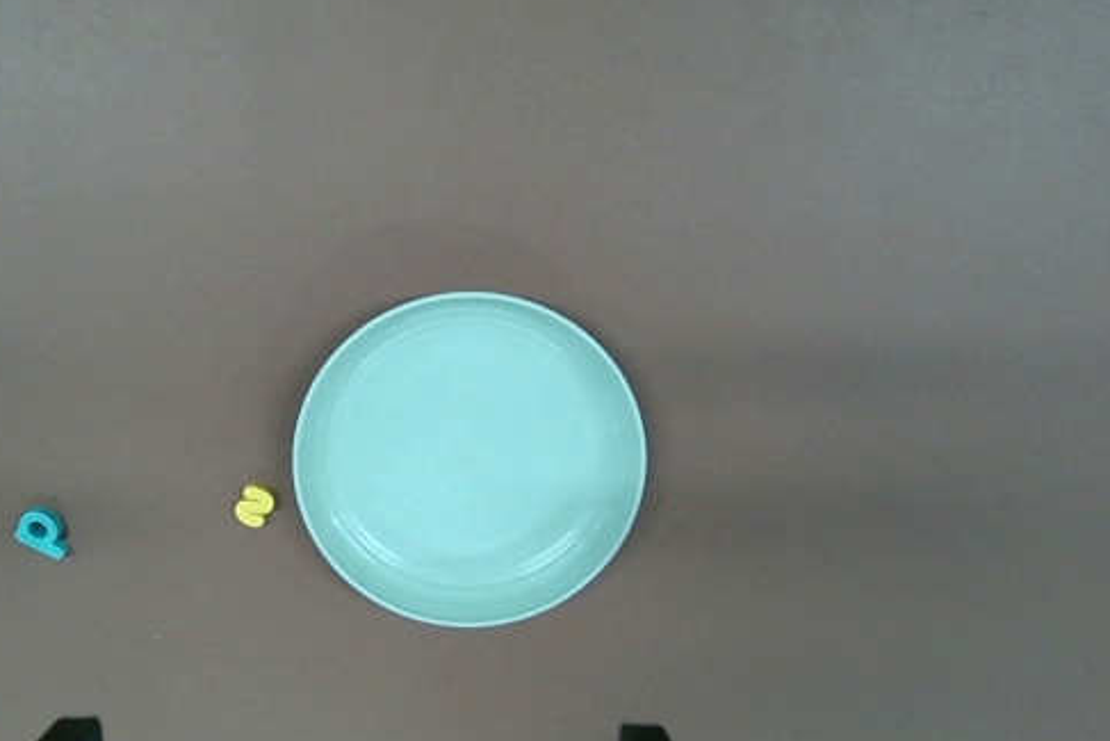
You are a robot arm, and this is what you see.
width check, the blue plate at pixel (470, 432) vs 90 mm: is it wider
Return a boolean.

True

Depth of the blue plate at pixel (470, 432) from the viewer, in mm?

512 mm

